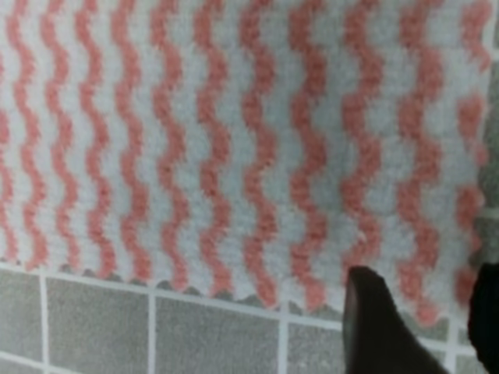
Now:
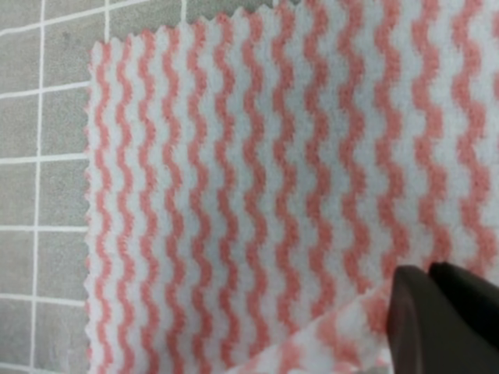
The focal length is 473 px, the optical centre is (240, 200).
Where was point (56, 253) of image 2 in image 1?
out of view
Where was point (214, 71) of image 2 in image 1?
out of view
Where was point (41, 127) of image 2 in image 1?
out of view
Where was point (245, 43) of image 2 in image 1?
out of view
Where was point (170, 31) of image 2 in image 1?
out of view
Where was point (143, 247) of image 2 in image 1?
out of view
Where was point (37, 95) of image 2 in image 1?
out of view
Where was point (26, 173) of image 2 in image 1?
out of view
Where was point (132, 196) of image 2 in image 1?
out of view
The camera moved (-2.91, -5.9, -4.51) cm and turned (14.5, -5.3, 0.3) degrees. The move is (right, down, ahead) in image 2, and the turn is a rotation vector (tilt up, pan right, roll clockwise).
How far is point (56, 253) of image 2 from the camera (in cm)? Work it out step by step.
Match in image 1: out of view, so can't triangulate
Depth ≈ 26.2 cm
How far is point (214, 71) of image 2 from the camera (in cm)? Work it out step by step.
Match in image 1: out of view, so can't triangulate
Depth ≈ 22.3 cm
